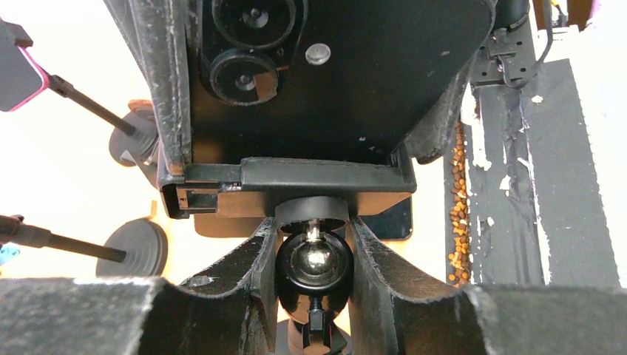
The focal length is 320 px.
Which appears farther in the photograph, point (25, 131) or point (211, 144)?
point (25, 131)

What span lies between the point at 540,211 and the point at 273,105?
31.9cm

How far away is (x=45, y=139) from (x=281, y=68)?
2.440 feet

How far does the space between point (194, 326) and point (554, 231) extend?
1.169ft

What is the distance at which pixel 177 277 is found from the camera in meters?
0.41

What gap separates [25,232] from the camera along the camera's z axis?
12.84 inches

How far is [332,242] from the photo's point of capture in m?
0.10

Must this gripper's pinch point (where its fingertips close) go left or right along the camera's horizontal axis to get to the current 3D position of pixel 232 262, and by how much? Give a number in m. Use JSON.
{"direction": "left", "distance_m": 0.022}

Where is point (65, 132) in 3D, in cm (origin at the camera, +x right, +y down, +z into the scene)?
(-50.0, -9.4, 62.2)

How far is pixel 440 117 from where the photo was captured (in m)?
0.10

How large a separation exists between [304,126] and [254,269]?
46 millimetres

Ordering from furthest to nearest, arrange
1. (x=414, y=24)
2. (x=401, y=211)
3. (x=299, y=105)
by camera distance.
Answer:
1. (x=401, y=211)
2. (x=299, y=105)
3. (x=414, y=24)

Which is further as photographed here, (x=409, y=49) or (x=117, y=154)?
(x=117, y=154)

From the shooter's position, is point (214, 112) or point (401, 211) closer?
point (214, 112)

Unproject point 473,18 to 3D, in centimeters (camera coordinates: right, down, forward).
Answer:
(3.5, -3.6, 7.1)

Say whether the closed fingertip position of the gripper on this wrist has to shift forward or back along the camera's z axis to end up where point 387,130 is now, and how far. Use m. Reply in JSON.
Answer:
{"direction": "back", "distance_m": 0.044}

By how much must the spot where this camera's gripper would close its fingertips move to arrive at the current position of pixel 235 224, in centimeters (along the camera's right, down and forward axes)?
(-3.9, 0.4, 0.5)

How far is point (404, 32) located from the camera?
74 millimetres

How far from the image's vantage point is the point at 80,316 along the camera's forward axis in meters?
0.03

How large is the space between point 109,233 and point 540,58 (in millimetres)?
629

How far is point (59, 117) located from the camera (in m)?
0.63

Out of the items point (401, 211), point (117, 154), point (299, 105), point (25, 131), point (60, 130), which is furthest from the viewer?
point (60, 130)

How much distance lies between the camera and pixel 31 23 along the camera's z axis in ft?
1.94

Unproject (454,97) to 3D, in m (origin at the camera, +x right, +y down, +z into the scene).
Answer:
(0.040, -0.025, 0.095)

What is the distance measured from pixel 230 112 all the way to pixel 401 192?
6.5cm

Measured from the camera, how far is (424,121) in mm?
104

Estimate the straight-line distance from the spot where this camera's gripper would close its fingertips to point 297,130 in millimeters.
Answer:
58
